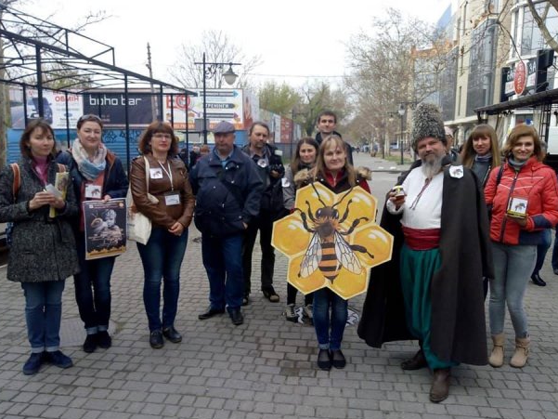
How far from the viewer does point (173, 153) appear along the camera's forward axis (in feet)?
13.3

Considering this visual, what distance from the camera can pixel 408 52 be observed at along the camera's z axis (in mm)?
34925

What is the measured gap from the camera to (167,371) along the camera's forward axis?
3594mm

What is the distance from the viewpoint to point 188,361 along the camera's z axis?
3.75m

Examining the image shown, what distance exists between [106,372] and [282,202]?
2100 millimetres

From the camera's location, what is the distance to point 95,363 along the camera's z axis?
372cm

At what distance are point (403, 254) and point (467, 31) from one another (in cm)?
1209

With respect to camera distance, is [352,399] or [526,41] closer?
[352,399]

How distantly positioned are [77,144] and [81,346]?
177 centimetres

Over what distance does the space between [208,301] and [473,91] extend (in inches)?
1645

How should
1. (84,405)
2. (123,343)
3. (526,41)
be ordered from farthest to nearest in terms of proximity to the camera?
1. (526,41)
2. (123,343)
3. (84,405)

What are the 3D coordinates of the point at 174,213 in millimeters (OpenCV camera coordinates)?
(-904, 32, 3938)

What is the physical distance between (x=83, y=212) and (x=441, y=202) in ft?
8.88

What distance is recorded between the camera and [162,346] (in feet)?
13.2

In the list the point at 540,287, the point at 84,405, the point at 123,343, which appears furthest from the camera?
the point at 540,287

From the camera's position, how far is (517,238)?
3.49 metres

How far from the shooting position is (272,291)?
5297 millimetres

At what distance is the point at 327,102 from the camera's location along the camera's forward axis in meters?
67.5

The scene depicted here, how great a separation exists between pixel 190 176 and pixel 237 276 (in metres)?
1.06

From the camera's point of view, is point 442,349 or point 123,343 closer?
point 442,349

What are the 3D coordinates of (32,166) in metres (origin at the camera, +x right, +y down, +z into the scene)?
(-1.87, -0.33, 3.49)

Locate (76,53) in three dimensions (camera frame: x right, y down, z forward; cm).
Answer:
(-338, -260, 764)

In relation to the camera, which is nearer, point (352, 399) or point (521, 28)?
point (352, 399)
